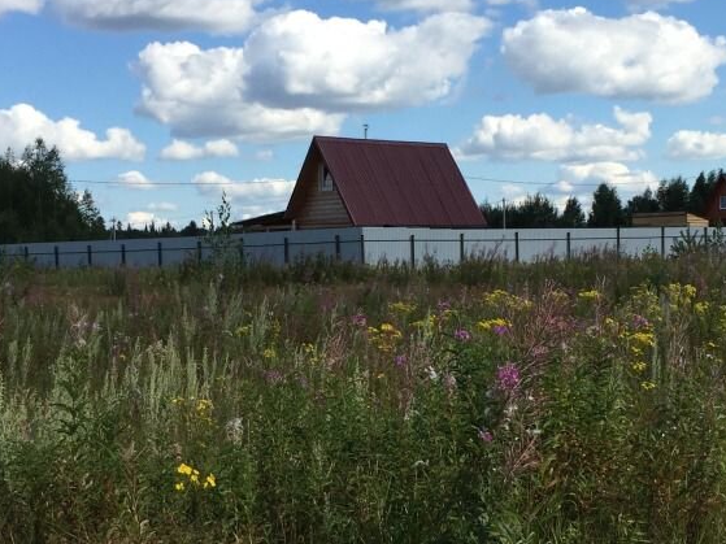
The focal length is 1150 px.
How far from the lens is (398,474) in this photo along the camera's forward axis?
11.8ft

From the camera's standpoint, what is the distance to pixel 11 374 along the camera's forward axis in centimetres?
640

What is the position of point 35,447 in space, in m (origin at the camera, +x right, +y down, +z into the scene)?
(-1.04, 0.56, 3.63)

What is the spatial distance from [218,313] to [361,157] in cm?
3351

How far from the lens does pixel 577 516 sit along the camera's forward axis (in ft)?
12.0

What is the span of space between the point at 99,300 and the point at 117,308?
6.97 feet

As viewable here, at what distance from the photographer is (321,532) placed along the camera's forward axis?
351cm

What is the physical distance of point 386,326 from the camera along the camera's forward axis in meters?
7.11

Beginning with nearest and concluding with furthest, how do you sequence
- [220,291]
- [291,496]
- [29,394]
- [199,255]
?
1. [291,496]
2. [29,394]
3. [220,291]
4. [199,255]

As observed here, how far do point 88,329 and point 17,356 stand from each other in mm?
595

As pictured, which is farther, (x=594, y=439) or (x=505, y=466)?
(x=594, y=439)

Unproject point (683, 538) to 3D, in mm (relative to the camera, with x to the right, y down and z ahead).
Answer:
(1009, 838, 3551)

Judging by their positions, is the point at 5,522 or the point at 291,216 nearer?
the point at 5,522

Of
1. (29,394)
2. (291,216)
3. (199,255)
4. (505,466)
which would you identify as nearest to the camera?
(505,466)

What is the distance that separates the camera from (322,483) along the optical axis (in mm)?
3729

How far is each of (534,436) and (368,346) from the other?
342cm

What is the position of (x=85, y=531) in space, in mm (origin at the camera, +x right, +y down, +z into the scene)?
(-848, 792, 3449)

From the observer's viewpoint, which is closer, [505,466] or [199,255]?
[505,466]

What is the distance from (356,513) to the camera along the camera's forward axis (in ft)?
11.5

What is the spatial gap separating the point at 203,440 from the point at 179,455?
140mm

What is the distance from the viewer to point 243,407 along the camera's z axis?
4577 millimetres

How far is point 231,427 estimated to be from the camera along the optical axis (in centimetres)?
426

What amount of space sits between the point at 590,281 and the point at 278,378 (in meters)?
9.72
